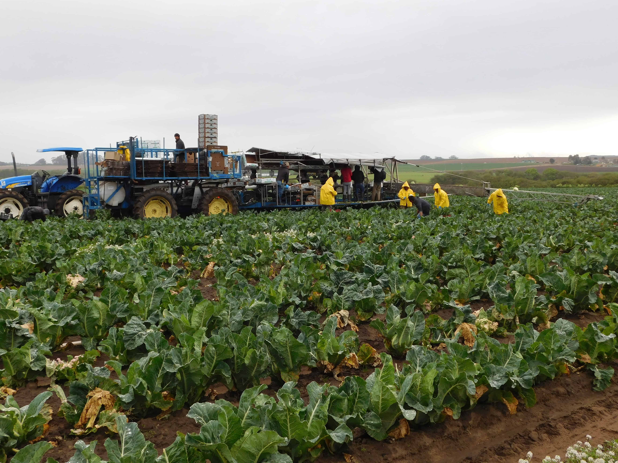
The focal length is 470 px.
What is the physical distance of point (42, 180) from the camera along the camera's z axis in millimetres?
17062

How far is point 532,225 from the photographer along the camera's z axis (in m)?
12.2

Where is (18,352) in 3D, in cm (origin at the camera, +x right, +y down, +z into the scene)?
(-234, 98, 382)

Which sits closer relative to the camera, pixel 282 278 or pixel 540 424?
pixel 540 424

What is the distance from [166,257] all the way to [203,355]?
15.5 feet

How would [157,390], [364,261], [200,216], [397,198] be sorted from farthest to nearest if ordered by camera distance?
[397,198]
[200,216]
[364,261]
[157,390]

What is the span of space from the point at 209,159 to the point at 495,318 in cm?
1246

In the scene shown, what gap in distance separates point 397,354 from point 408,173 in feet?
220

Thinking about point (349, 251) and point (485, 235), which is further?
point (485, 235)

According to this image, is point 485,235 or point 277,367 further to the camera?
point 485,235

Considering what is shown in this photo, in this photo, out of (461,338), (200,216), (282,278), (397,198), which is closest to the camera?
(461,338)

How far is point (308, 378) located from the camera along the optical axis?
164 inches

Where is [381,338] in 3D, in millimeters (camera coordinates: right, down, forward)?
(786, 1166, 5133)

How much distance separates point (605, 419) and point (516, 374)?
79 cm

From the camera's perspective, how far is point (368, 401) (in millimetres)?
3215

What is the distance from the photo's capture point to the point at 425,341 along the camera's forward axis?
4.69 meters

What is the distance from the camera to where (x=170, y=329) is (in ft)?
15.5

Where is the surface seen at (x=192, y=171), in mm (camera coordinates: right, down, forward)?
(-3865, -1994, 15719)

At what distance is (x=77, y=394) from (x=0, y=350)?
3.34 ft

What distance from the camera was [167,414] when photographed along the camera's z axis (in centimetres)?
348

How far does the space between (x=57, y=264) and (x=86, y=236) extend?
4513 mm

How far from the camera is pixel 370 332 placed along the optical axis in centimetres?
531

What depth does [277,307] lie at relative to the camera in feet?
15.9
